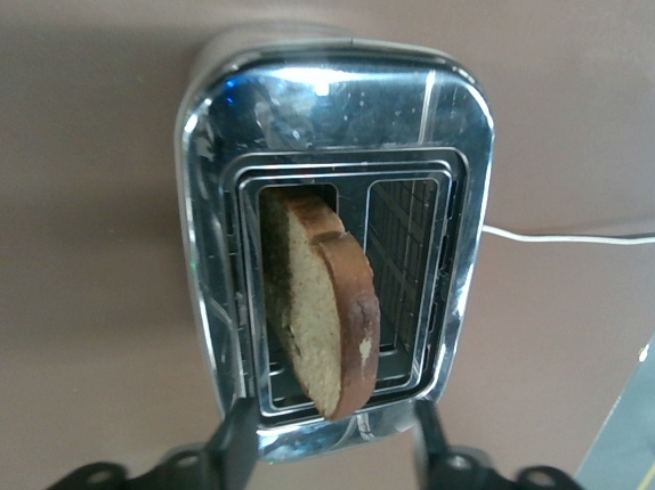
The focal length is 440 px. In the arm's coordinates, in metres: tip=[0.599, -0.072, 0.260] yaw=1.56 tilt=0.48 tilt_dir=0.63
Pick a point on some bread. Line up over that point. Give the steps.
Bread: pixel (325, 317)
Where the gripper would land: (308, 332)
Gap right in the image ≈ 0.007 m
Gap up in the image ≈ 0.016 m
Image right, in the arm's axes = (cos(yaw), sin(yaw)) = (cos(1.56), sin(1.56)) = (0.011, 1.000)
Image up, in the arm's axes = (-sin(yaw), cos(yaw)) = (-1.000, 0.011)
Move = gap right · image right + gap up · image up = 0.007 · (0.011, 1.000) + 0.016 · (-1.000, 0.011) = (-0.016, 0.007) m
Goal = tip + move = (0.599, -0.072) + (-0.016, 0.007) = (0.583, -0.065) m
Length of the move = √((-0.016)² + 0.007²) = 0.017 m
Lined up before moving (within 0.02 m)? 0.017 < 0.02, so yes
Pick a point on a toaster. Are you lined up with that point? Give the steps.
Toaster: pixel (331, 112)
Where the gripper would land: (308, 332)
Gap right in the image ≈ 0.022 m
Gap up in the image ≈ 0.097 m
Image right, in the arm's axes = (cos(yaw), sin(yaw)) = (cos(1.56), sin(1.56)) = (0.011, 1.000)
Image up, in the arm's axes = (-sin(yaw), cos(yaw)) = (-1.000, 0.011)
Move = gap right · image right + gap up · image up = 0.022 · (0.011, 1.000) + 0.097 · (-1.000, 0.011) = (-0.097, 0.023) m
Goal = tip + move = (0.599, -0.072) + (-0.097, 0.023) = (0.502, -0.049) m
Length of the move = √((-0.097)² + 0.023²) = 0.100 m
Lined up (within 0.02 m)? 0.100 ≥ 0.02, so no
